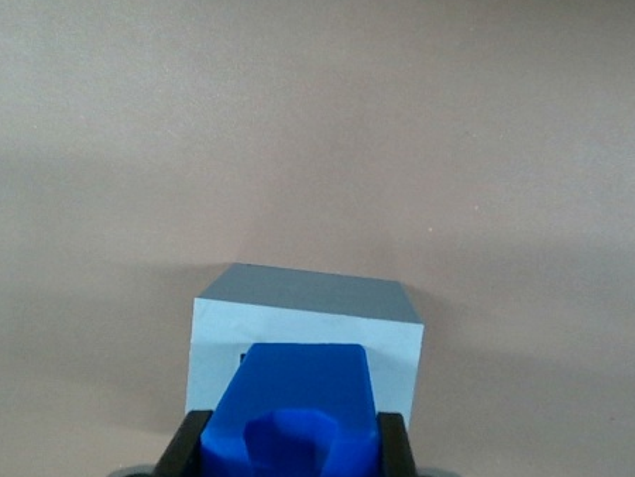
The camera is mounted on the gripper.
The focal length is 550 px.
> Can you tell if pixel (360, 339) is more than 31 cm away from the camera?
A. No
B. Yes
A
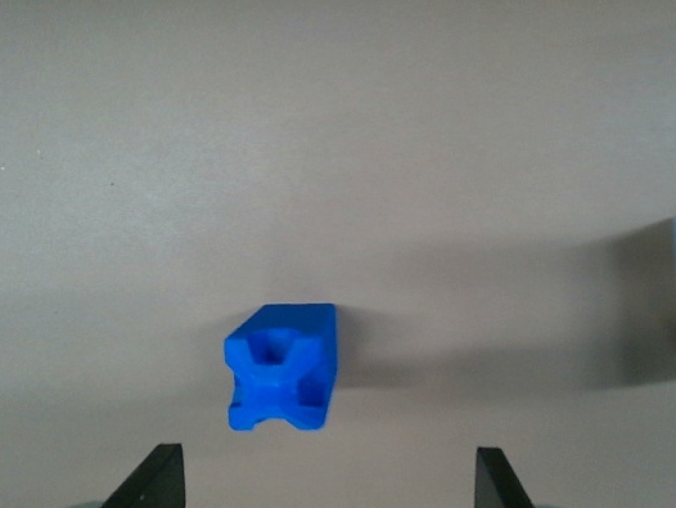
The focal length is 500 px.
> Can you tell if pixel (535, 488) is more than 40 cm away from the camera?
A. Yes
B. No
B
